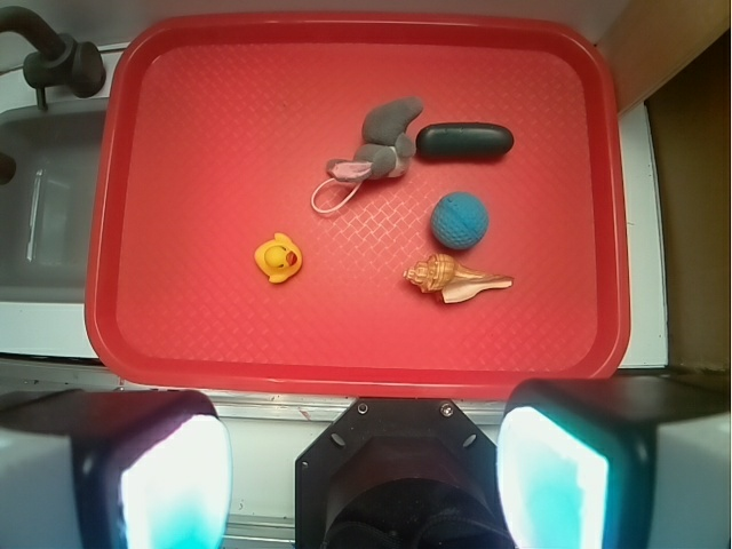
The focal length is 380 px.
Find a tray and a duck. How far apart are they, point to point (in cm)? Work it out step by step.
Tray: at (205, 127), depth: about 30.6 cm
Duck: at (279, 257), depth: about 27.9 cm
Offset across the image: about 12.9 cm
Depth offset = 30.6 - 27.9 = 2.7 cm
Distance = sqrt(offset across the image^2 + depth offset^2) = sqrt(12.9^2 + 2.7^2) = 13.2 cm
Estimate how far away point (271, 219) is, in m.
0.299
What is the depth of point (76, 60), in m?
0.281
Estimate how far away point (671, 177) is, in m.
0.285
